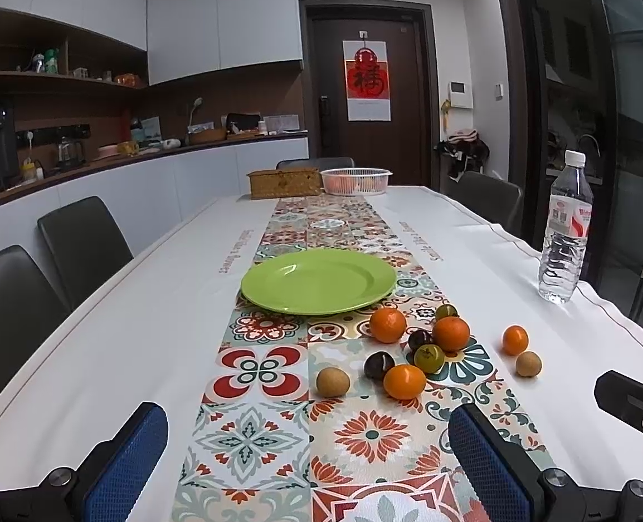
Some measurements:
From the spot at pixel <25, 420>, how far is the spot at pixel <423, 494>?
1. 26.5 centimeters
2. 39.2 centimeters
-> 2
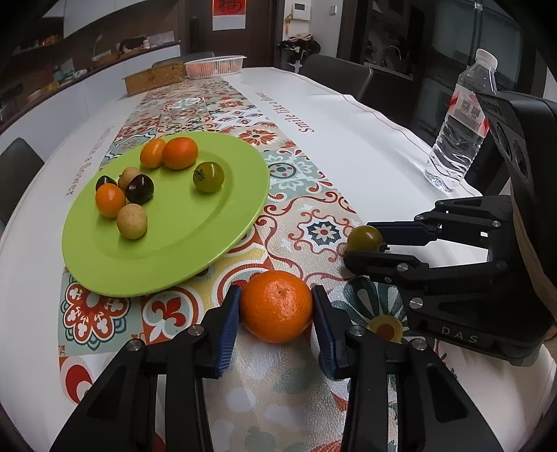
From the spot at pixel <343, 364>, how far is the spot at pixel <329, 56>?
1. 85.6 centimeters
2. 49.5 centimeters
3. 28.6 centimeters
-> 1
